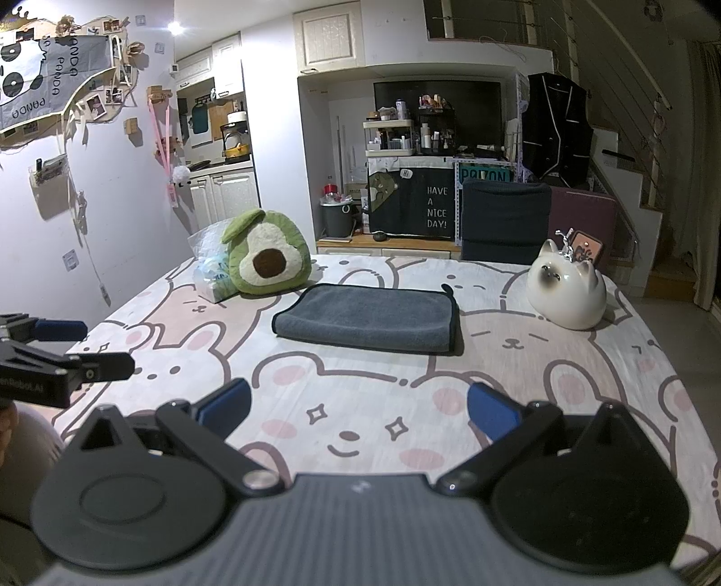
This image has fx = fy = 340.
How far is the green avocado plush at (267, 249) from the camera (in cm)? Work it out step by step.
Actual size ≈ 17.0 cm
Edges: (229, 259), (305, 241)
Size in the image = √((305 - 229)² + (259 - 241)²) = 78 px
Depth = focal length · actual size / size in the image = 340 · 17.0 / 78 = 74.1 cm
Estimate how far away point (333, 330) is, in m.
0.534
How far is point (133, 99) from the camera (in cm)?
86.8
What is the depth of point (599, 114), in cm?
147.3
